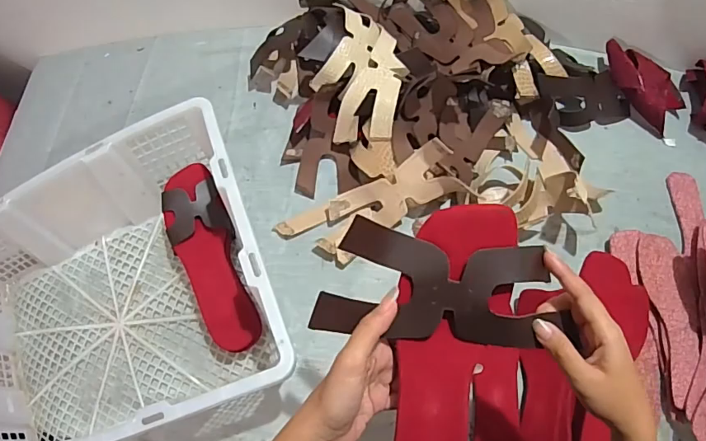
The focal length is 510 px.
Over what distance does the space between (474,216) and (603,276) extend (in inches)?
10.65

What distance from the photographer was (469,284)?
13.40 inches

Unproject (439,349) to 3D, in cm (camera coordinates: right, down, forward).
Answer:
(6.3, 9.2, 35.4)

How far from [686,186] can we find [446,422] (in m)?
0.585

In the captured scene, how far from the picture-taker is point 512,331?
1.140 ft

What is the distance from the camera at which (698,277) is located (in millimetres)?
591

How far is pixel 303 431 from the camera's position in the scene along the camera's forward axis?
0.320 m

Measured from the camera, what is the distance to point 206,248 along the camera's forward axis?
61.9cm

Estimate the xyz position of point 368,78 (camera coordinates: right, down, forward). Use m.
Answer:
(0.019, -0.185, 0.644)

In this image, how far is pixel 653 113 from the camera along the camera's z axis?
26.44 inches

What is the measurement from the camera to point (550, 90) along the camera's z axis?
2.187ft

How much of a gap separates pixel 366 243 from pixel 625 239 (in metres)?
0.457

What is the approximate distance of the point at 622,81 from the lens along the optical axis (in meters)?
0.666

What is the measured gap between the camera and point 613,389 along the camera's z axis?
1.025ft

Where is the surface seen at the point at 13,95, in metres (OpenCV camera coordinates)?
(-0.664, -0.277, 0.824)
